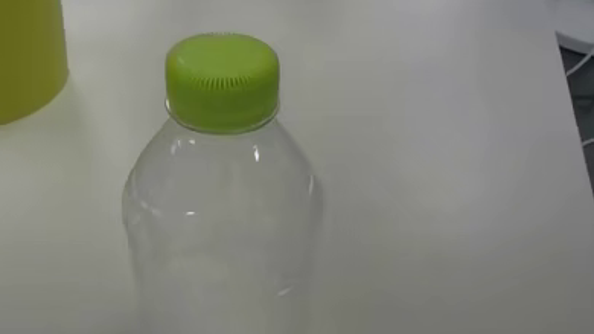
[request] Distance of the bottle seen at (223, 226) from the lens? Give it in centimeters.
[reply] Its depth is about 17.1 centimeters.
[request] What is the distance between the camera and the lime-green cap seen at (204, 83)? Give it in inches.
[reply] 6.0 inches.
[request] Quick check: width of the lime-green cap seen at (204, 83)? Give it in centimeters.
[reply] About 2.9 centimeters across.
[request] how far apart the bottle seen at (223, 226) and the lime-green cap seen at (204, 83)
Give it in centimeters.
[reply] About 4.1 centimeters apart.
